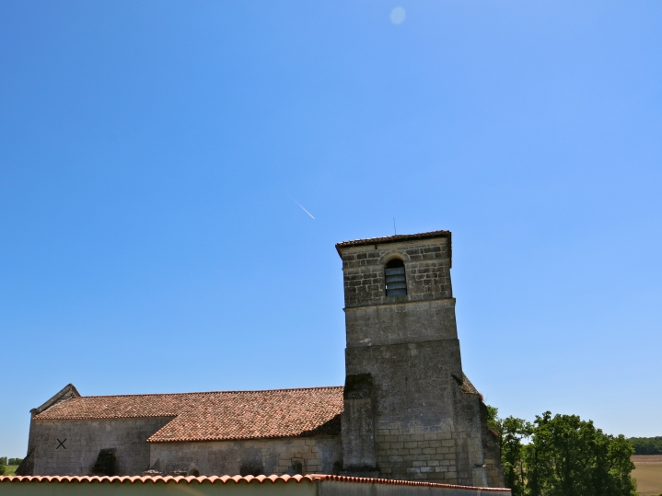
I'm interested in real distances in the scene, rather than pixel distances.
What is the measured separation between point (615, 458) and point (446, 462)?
26.0 metres

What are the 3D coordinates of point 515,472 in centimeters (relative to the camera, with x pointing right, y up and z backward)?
(1254, -1532, -3693)

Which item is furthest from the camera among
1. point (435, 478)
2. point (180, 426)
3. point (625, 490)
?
point (625, 490)

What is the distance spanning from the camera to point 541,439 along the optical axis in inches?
1463

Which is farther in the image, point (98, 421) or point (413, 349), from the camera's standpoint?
point (98, 421)

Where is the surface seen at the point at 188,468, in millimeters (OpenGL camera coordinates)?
(-4995, -7753, -18991)

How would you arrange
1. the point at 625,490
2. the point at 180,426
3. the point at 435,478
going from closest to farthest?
the point at 435,478 < the point at 180,426 < the point at 625,490

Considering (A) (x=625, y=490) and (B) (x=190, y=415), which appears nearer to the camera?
(B) (x=190, y=415)

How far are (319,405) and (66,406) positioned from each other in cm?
1228

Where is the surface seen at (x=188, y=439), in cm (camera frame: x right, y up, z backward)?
(-504, -678, -1915)

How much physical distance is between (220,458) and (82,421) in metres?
7.86

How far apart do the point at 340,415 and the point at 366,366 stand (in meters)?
2.53

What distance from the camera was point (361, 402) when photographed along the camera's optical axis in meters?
17.0

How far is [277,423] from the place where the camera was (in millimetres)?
19463

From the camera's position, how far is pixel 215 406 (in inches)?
878

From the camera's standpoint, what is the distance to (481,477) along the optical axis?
51.8 ft

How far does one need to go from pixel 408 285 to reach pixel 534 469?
2554 cm

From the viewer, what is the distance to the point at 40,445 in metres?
23.1

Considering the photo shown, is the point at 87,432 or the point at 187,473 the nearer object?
the point at 187,473

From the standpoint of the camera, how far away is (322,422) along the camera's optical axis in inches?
740

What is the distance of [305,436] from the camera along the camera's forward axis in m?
18.1

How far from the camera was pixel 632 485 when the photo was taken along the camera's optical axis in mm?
35252

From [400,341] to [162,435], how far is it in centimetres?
935
